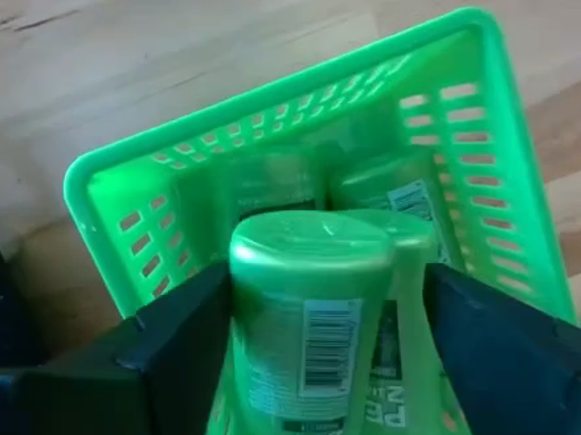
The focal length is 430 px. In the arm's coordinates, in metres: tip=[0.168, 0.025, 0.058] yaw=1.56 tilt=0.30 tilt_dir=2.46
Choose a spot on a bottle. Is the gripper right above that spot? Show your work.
Bottle: pixel (309, 257)
Spot straight below the gripper: (326, 283)
Error right in the picture: about -0.010 m
Error up in the picture: about 0.013 m
Picture right, in the arm's axes = (cos(yaw), sin(yaw)) = (cos(1.56), sin(1.56)) = (0.011, 1.000)
Picture up, in the arm's axes = (-sin(yaw), cos(yaw)) = (-1.000, 0.011)
Move = error right * picture right + error up * picture up = -0.010 * (0.011, 1.000) + 0.013 * (-1.000, 0.011) = (-0.013, -0.010) m
New position = tip + move = (0.168, 0.025) + (-0.013, -0.010) = (0.155, 0.015) m
Length of the move = sqrt((-0.013)^2 + (-0.010)^2) = 0.016 m
Lined up (within 0.02 m)? 0.016 < 0.02, so yes
